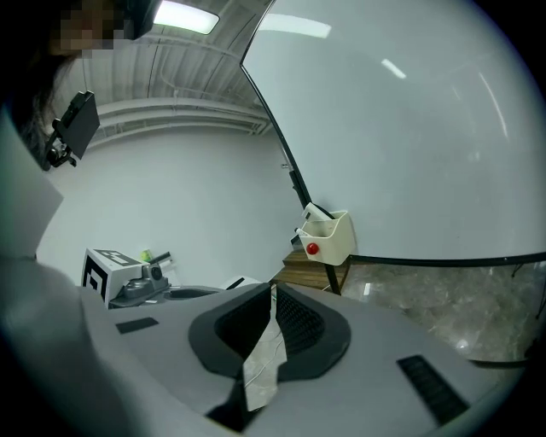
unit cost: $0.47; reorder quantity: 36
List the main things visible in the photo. whiteboard, cream holder, ceiling light, white wall, grey gripper, black-and-white marker cube
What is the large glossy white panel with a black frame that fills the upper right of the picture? a whiteboard
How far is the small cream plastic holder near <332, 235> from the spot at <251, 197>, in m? approx. 1.690 meters
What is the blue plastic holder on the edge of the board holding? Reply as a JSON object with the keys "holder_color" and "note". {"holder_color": "cream", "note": "The holder is cream, not blue; a white and black object sticks out of its top."}
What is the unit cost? $0.47
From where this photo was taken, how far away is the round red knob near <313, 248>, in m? approx. 0.305 meters
